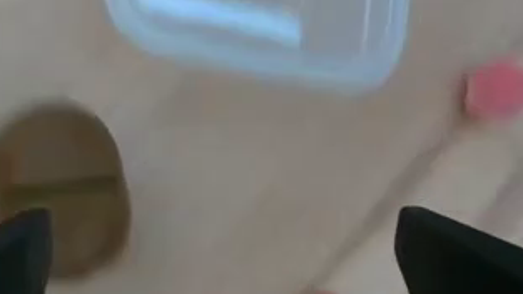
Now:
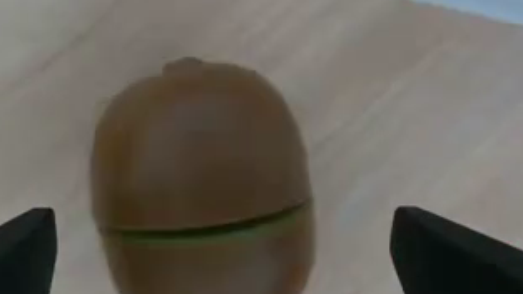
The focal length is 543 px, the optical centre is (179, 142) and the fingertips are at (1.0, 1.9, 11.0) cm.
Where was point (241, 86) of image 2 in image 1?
[81, 119]
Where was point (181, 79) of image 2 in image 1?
[42, 116]
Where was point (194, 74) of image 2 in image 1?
[51, 113]
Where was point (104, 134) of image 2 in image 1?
out of view
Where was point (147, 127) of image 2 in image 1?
[21, 150]
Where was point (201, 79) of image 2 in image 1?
[55, 116]
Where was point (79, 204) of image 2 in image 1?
out of view
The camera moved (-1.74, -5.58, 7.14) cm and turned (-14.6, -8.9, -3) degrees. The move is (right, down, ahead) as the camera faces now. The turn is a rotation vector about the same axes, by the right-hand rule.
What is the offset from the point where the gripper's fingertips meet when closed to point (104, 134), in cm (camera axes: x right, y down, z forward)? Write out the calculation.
Match in image 1: out of view, so can't triangulate
Estimated depth ≈ 12.2 cm
Right of the camera = (x - centre x) · depth / focal length = (104 - 179) · 12.2 / 543 = -1.7 cm
Down from the camera = (y - centre y) · depth / focal length = (134 - 142) · 12.2 / 543 = -0.2 cm
Offset = (right, down, depth) - fingertips = (-1.7, -0.2, 12.2) - (1.0, 1.9, 11.0) = (-2.7, -2.1, 1.2) cm
Would closing now pinch that exact spot? no
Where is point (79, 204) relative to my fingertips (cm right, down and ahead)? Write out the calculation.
Match in image 1: out of view, so can't triangulate
Estimated depth ≈ 15.1 cm
Right of the camera = (x - centre x) · depth / focal length = (79 - 179) · 15.1 / 543 = -2.8 cm
Down from the camera = (y - centre y) · depth / focal length = (204 - 142) · 15.1 / 543 = 1.7 cm
Offset = (right, down, depth) - fingertips = (-2.8, 1.7, 15.1) - (1.0, 1.9, 11.0) = (-3.8, -0.2, 4.1) cm
Would closing now pinch that exact spot? no
